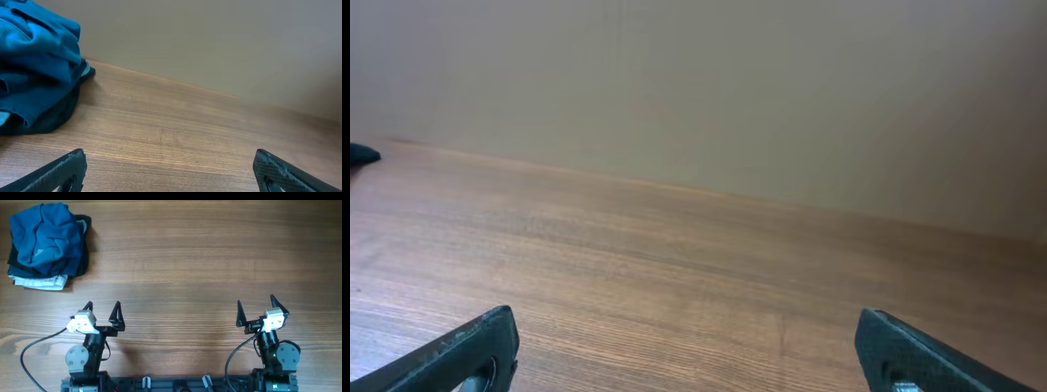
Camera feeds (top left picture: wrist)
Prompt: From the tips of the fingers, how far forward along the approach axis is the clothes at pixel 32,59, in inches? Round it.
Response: Around 7in forward.

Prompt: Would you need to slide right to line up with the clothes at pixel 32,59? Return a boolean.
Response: False

